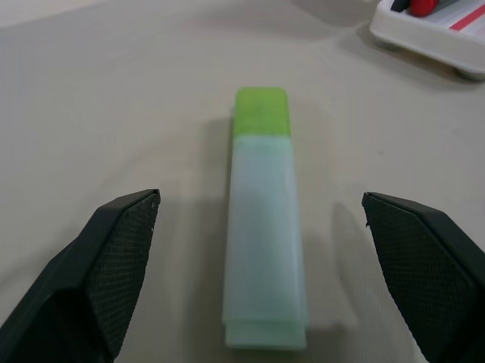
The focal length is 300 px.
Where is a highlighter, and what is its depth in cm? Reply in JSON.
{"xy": [264, 235], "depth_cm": 9.3}
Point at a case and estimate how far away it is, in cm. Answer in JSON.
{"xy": [432, 34], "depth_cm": 16.7}
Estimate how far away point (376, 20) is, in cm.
18.4
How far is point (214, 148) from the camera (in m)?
0.14
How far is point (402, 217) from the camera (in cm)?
7.7
